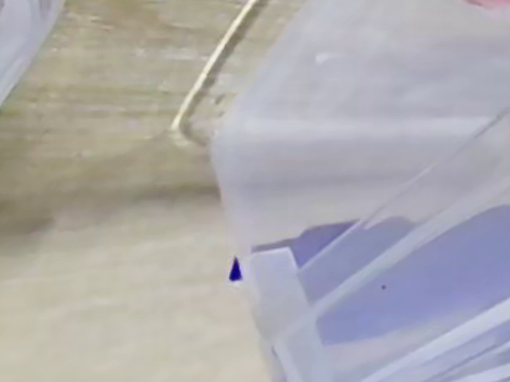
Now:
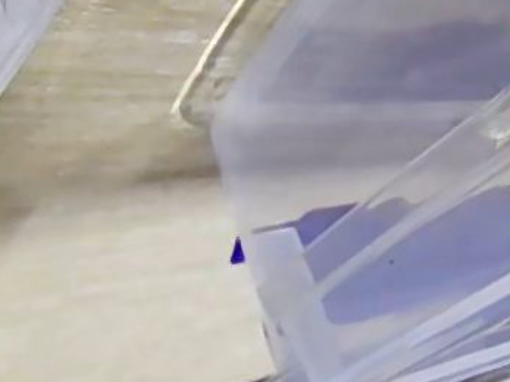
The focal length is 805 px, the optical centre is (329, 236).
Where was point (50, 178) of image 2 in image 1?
[51, 193]
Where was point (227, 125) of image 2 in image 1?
[227, 142]
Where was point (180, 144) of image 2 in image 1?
[182, 160]
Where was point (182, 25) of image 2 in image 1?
[182, 42]
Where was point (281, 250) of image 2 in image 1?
[276, 270]
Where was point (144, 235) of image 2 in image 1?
[148, 250]
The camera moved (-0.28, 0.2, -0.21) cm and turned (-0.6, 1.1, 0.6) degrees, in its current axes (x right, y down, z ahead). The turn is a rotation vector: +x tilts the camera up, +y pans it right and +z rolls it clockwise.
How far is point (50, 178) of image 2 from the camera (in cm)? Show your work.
In image 1: (51, 193)
Lens distortion: small
With the camera's turn undone = (51, 193) rotated by (0.6, -1.1, -0.6) degrees = (33, 187)
Parallax in x = 33 - 50 = -17 px
Pixels from centre = 33 - 329 = -296 px
Depth = (focal length * move right - pixels from centre * move ahead) / parallax = (805 * (-0.28) - (-296) * (-0.21)) / (-17) = (-225.4 - 62.16) / (-17) = -287.56 / (-17) = 16.9 cm
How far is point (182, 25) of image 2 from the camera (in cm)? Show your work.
In image 1: (182, 42)
Lens distortion: small
With the camera's turn undone = (182, 42) rotated by (0.6, -1.1, -0.6) degrees = (163, 34)
Parallax in x = 163 - 182 = -19 px
Pixels from centre = 163 - 329 = -166 px
Depth = (focal length * move right - pixels from centre * move ahead) / parallax = (805 * (-0.28) - (-166) * (-0.21)) / (-19) = (-225.4 - 34.86) / (-19) = -260.26 / (-19) = 13.7 cm
